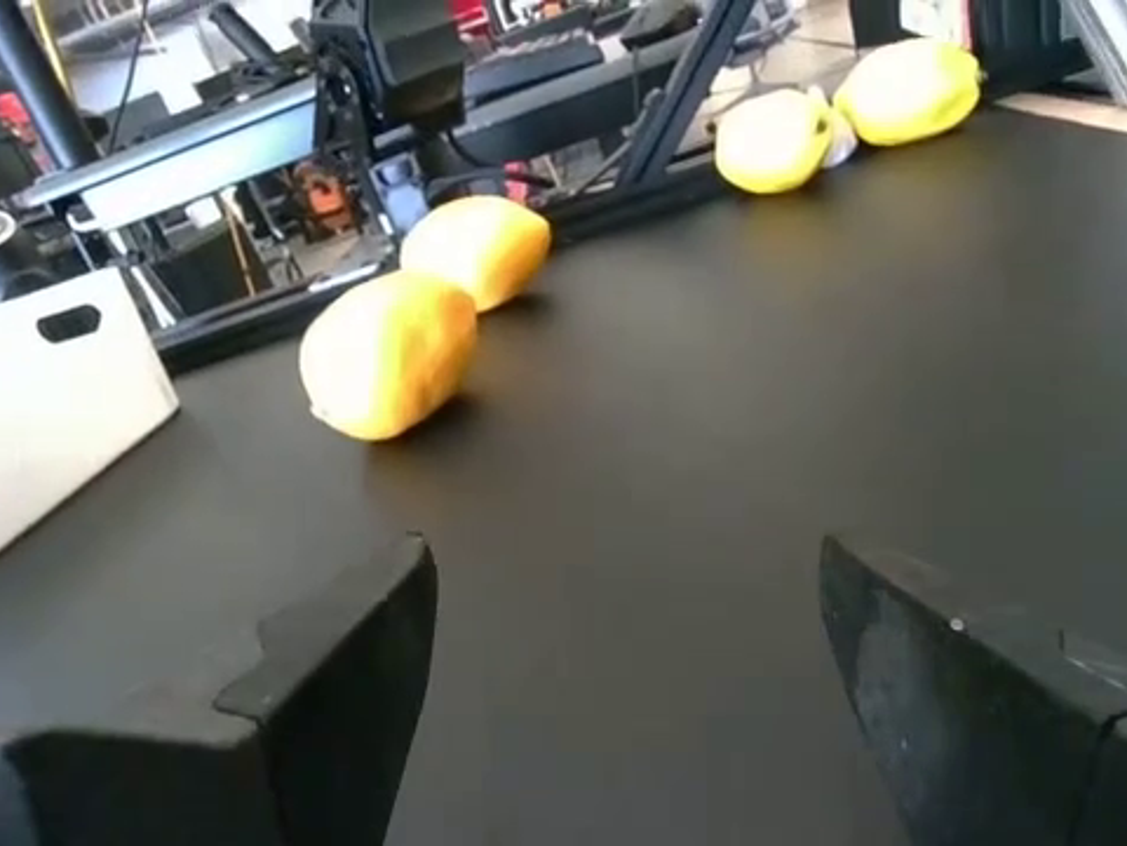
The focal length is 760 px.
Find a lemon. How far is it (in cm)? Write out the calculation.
Pixel: (393, 339)
Endpoints: (313, 412), (464, 292)
Apparent size = sqrt((464 - 313)**2 + (412 - 292)**2) = 193 px
Actual size ~ 7.4 cm
Depth = focal length * actual size / apparent size = 760 * 7.4 / 193 = 29.1 cm
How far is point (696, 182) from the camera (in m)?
0.447
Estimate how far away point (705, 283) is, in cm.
32.7
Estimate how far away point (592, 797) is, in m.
0.131
